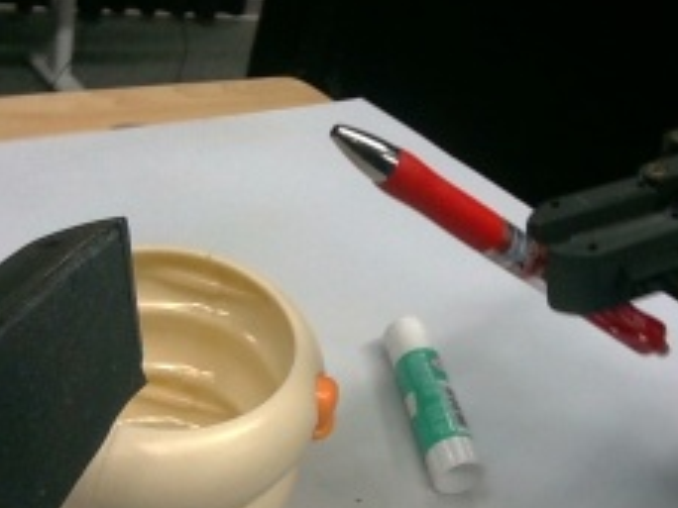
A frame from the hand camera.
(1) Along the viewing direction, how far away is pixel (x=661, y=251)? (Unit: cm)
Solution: 17.0 cm.
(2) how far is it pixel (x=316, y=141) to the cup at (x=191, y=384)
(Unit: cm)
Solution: 35.0 cm.
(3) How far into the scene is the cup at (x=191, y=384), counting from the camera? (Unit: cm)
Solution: 25.7 cm.
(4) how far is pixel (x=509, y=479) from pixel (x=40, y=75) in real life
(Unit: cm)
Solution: 188.7 cm.
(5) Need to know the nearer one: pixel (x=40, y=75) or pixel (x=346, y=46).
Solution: Pixel (x=346, y=46).
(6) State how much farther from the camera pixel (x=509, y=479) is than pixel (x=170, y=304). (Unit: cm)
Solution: 7.4 cm.
